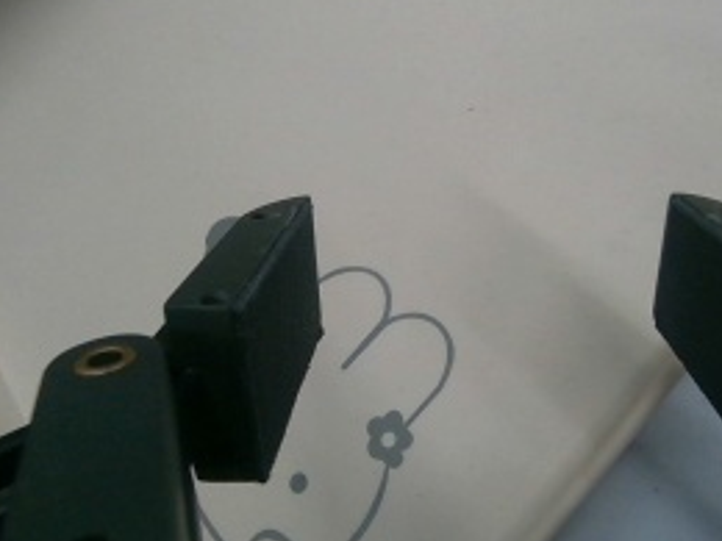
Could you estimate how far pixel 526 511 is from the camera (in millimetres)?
118

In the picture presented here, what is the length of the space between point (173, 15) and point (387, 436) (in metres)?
0.194

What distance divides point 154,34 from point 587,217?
0.190 metres

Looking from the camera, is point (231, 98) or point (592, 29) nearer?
point (592, 29)

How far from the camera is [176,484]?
58 mm

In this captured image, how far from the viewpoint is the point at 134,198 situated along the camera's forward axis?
0.208 metres

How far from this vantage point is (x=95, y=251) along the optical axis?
0.669 ft

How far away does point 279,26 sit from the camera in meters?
0.219

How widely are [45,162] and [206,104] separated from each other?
67mm

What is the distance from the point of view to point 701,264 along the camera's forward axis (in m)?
0.084

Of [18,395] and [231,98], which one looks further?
[231,98]

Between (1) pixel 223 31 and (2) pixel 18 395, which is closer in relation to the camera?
(2) pixel 18 395

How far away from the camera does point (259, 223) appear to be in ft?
0.321

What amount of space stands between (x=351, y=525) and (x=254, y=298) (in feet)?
0.246

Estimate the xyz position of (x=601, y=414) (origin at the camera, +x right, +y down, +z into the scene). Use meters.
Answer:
(0.049, 0.030, 0.119)

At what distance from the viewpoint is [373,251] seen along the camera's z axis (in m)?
0.160

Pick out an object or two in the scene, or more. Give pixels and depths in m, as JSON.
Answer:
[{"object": "tray", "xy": [526, 101], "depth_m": 0.161}]

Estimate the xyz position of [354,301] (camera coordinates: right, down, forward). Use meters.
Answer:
(-0.001, 0.008, 0.156)
